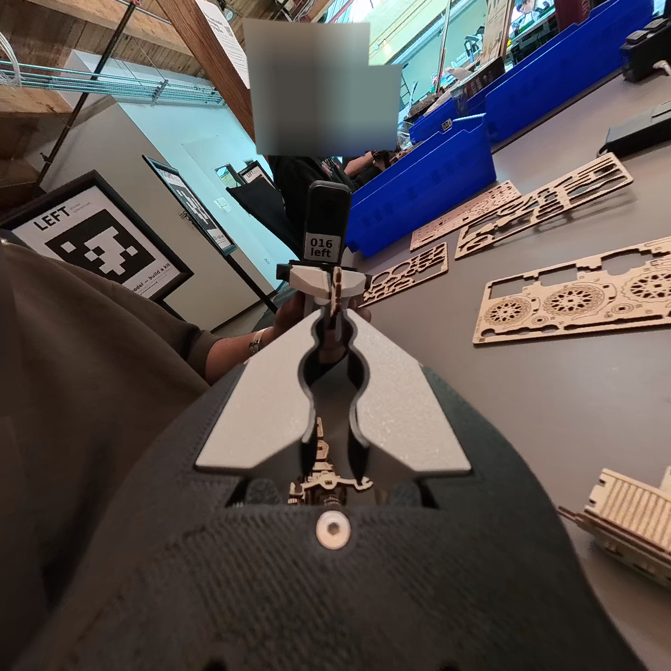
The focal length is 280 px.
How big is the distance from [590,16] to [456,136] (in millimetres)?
598

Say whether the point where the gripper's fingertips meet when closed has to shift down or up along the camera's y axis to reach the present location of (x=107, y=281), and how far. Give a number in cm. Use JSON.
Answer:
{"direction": "up", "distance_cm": 5.8}

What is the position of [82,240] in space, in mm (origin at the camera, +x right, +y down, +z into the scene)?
(-600, -224, 667)

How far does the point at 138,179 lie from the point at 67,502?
15.494 feet

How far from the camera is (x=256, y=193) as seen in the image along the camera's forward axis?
1208mm

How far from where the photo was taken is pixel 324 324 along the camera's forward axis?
0.125 m

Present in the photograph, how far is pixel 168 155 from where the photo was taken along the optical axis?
3.691 meters

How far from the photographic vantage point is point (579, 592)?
46 millimetres

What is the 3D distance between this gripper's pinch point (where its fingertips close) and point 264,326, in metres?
3.529

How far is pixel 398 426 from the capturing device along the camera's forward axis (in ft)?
0.240

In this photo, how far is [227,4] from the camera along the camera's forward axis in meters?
3.967

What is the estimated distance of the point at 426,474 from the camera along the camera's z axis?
0.063 meters

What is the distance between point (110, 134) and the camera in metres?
3.466

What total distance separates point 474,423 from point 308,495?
0.118 m

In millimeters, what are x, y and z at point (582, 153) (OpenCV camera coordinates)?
(330, -243, 377)

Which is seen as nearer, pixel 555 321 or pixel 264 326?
pixel 555 321

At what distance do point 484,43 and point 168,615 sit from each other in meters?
1.537

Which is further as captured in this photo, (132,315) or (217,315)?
(217,315)

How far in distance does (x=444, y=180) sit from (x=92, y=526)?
0.632 meters

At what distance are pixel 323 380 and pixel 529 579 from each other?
30.1 cm

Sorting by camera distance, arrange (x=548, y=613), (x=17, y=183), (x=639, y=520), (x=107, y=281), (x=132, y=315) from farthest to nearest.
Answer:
1. (x=17, y=183)
2. (x=107, y=281)
3. (x=132, y=315)
4. (x=639, y=520)
5. (x=548, y=613)

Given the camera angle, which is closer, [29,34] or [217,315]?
[29,34]

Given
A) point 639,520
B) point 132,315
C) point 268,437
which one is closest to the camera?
point 268,437

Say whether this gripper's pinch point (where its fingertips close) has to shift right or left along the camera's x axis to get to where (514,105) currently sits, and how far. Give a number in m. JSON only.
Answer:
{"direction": "right", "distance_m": 0.384}

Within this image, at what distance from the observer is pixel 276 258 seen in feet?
16.051

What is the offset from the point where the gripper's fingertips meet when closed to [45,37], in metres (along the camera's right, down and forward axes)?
(-2.826, -2.890, 2.592)

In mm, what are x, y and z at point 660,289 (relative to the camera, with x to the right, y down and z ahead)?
(207, -29, 179)
